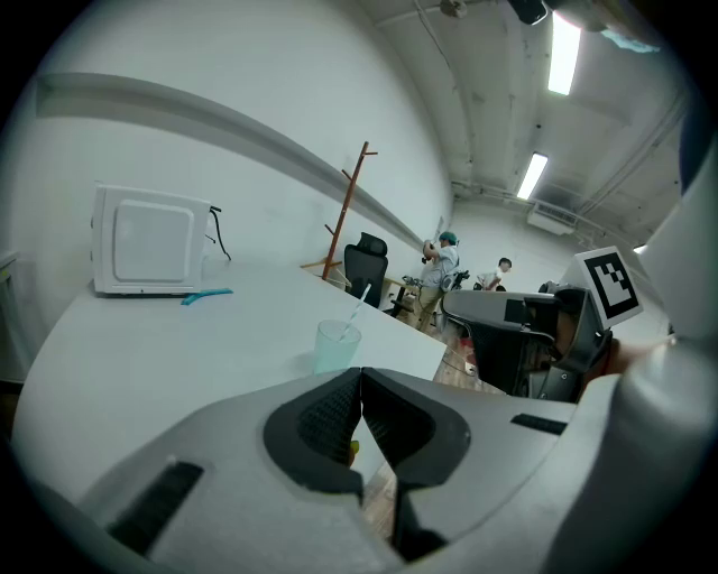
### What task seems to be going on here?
Handling tabletop items with a gripper

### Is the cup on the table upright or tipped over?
Upright

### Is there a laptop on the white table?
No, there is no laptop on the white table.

### Need to know how much deeper the surface at (441, 160) is than the cup seen at (336, 345). Don't use digits.
seven feet

